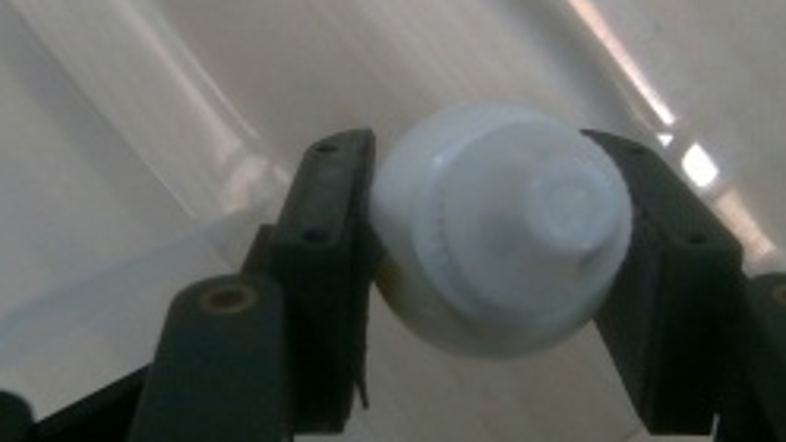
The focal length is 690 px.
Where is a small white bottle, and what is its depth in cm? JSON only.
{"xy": [500, 194], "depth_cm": 7.5}
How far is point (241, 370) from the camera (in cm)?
6.0
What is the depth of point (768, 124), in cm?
15.1
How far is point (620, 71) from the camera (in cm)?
15.1
